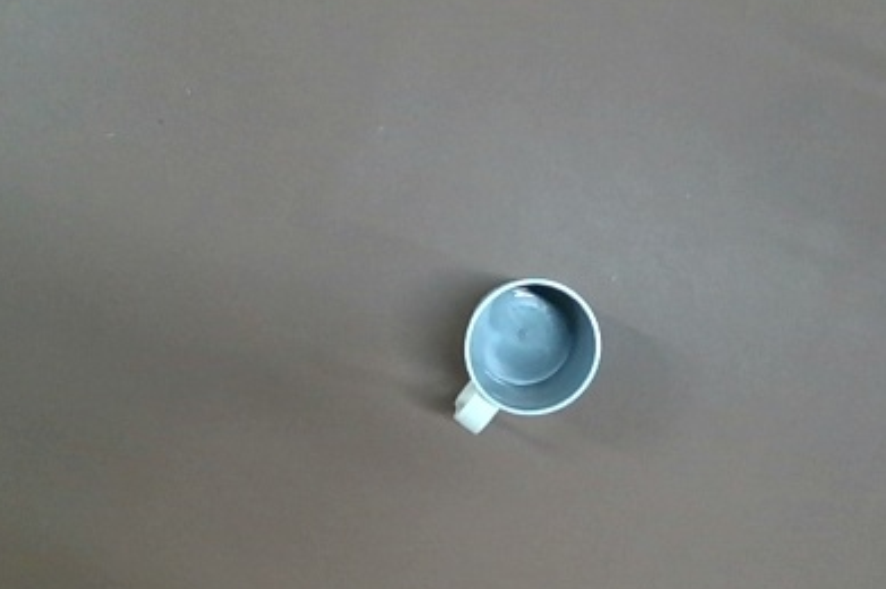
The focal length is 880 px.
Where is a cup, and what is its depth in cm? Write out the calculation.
Position in the image: (533, 338)
Edges: (522, 413), (543, 279)
Span in pixels = √((543 - 522)² + (413 - 279)²) = 136 px
Physical span ≈ 9.3 cm
Depth = focal length · physical span / span in pixels = 880 · 9.3 / 136 = 60.2 cm
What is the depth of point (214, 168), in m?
0.61
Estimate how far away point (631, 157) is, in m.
0.62
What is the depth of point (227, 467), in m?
0.63
